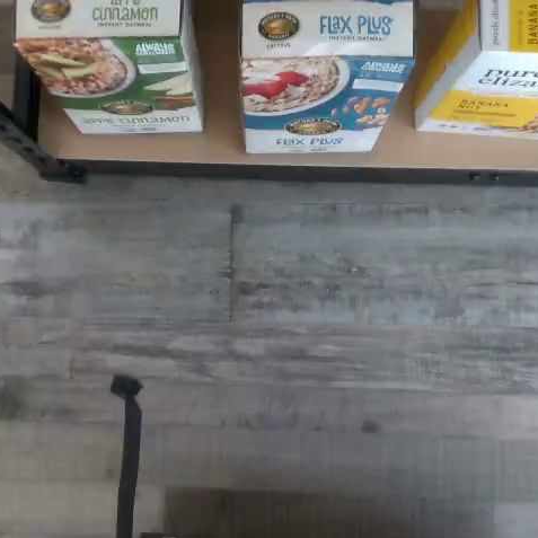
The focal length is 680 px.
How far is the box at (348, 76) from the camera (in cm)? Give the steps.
True size ~ 12.3 cm
Edge pixels: (241, 76), (407, 76)
Apparent size = 407 - 241 = 166 px
Distance = focal length * true size / apparent size = 680 * 12.3 / 166 = 50.4 cm
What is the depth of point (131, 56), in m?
0.521
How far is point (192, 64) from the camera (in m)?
0.574
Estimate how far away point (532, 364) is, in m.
0.734
